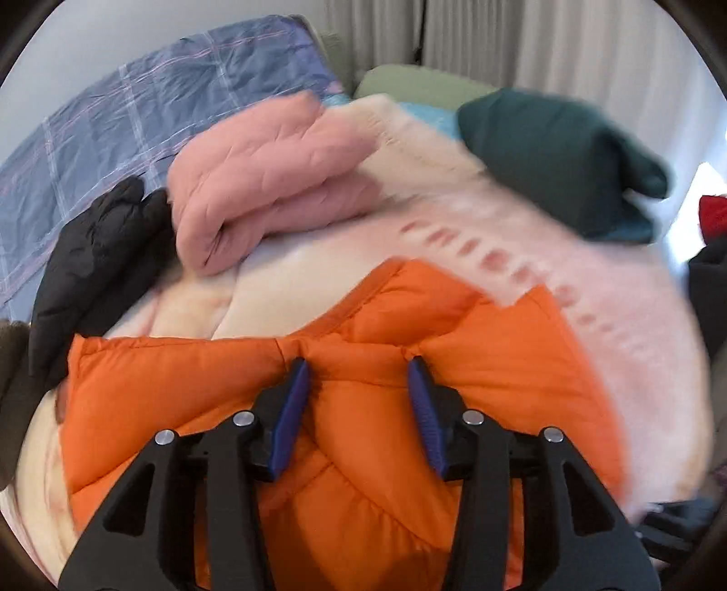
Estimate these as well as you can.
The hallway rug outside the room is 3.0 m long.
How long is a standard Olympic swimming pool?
An Olympic swimming pool is 50 metres long.
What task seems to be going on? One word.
Folding
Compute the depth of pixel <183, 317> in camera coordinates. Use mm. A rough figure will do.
about 187 millimetres
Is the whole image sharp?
No, the right side looks blurry while the middle is clearer.
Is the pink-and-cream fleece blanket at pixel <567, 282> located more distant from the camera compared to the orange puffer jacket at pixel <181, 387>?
yes
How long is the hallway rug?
The hallway rug is 3.0 m long.
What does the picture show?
Two black grippers hold up a bright orange garment over a bed with a pale pink and cream blanket, with folded pink, black and dark green items behind it.
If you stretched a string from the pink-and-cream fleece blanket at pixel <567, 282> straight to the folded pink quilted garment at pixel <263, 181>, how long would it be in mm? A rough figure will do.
about 255 millimetres
